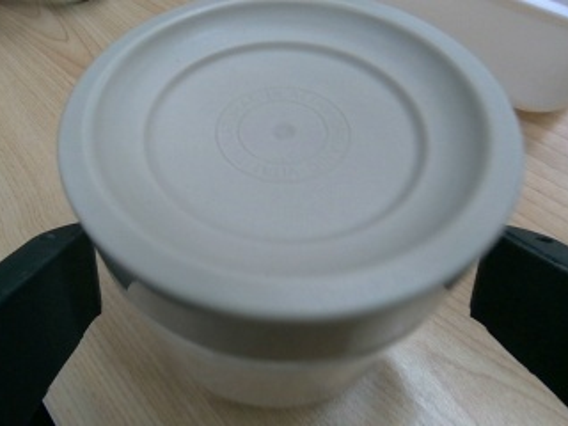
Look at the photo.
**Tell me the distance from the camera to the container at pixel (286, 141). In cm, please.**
The range from the camera to the container at pixel (286, 141) is 7.8 cm.

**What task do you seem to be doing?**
Grasping a lidded container

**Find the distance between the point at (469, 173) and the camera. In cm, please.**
The estimated depth of the point at (469, 173) from the camera is 7.2 cm.

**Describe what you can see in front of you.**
A round, pale container with a grey lid stands on a light wood-grain surface, between two dark gripper fingers. Part of another pale object is visible at the top right, behind the container.

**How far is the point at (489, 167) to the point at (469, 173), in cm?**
A string stretched from the point at (489, 167) to the point at (469, 173) would measure 0.3 cm.

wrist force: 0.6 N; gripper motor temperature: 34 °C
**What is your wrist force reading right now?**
0.6 N

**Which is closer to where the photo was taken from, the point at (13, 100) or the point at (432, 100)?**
Between the point at (13, 100) and the point at (432, 100), the one closer to the camera is the point at (432, 100).

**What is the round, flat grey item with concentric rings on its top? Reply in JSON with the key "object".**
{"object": "lid"}

